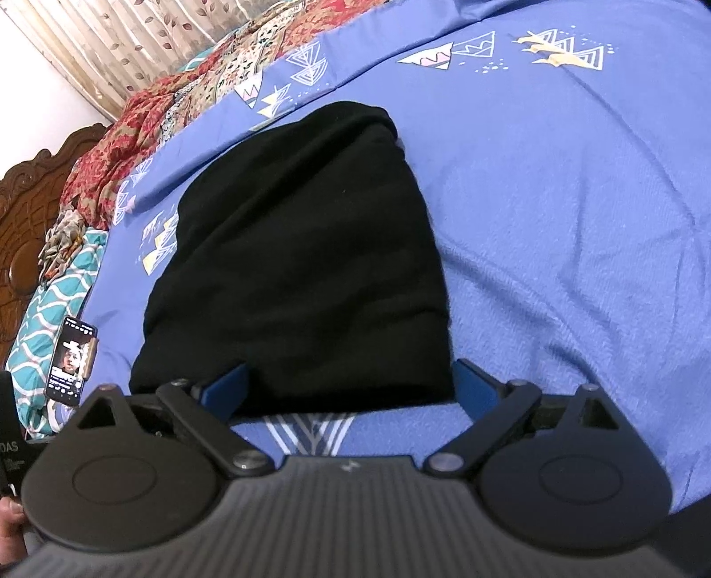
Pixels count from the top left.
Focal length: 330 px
Which is further off, point x=517, y=339 or point x=165, y=50?
Point x=165, y=50, I'd say.
How far is point x=585, y=144 from point x=142, y=252?
Estimated: 63.1 cm.
Estimate depth: point x=325, y=187.
Somewhere near 19.4 cm.
Based on this photo, what's the distance between point x=165, y=50 and point x=325, y=187?
Approximately 150.9 cm.
